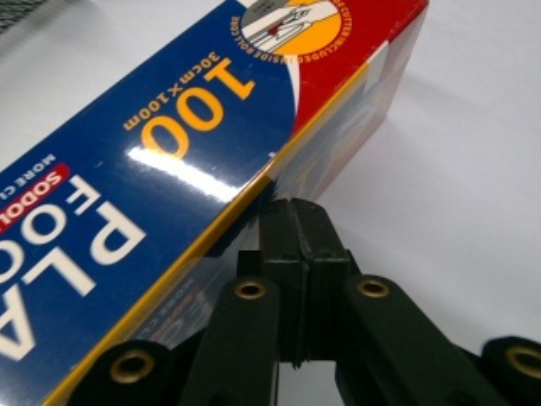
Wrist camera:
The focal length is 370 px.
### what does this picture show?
a black gripper with its jaws closed in front of a blue, red and yellow cardboard box lying on a white surface.

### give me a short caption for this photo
a black gripper beside a colourful box labelled 30cm x 100m.

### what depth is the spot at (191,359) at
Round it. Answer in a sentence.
Measured from the camera, the spot at (191,359) is 6 centimeters away.

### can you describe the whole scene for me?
a long, shiny blue box with red and yellow parts lies at an angle on a plain white surface, with big white and orange lettering that looks upside down or tilted from here. a black two-fingered gripper reaches in from the bottom, its fingertips together near the edge of the box. there's a bit of dark grey material in the top left corner.

